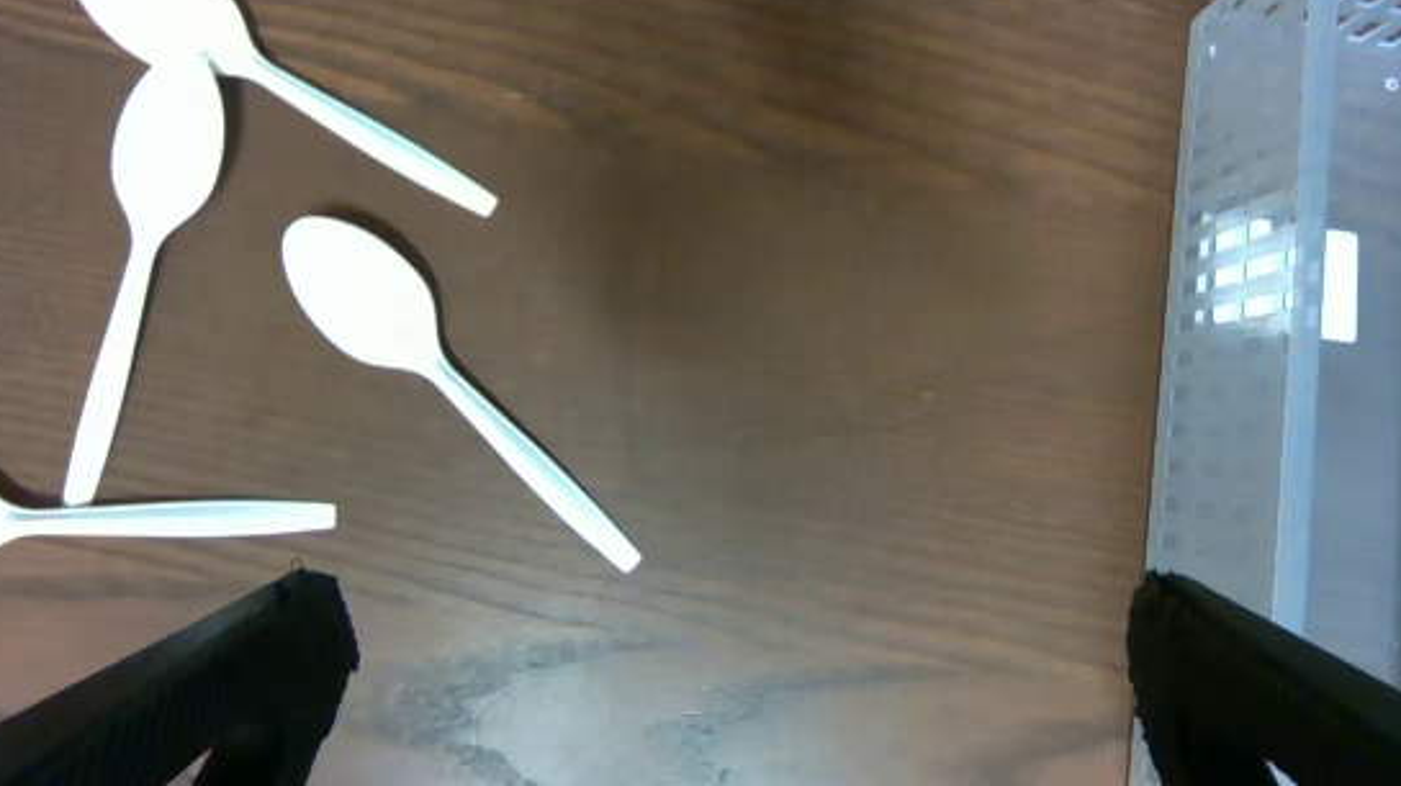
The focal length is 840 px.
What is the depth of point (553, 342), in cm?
30.7
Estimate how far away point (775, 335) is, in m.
0.314
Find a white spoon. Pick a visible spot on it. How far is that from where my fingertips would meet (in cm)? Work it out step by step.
Where the fingertips would meet: pixel (721, 620), depth: about 9.5 cm
White spoon: pixel (358, 286), depth: about 29.9 cm
Ahead = object depth - fingertip depth = 29.9 - 9.5 = 20.4 cm
Right of the fingertips: about -13.2 cm
Down from the fingertips: about -4.8 cm
Total distance = sqrt(ahead^2 + right^2 + down^2) = sqrt(20.4^2 + (-13.2)^2 + (-4.8)^2) = 24.8 cm
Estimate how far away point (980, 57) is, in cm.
33.5
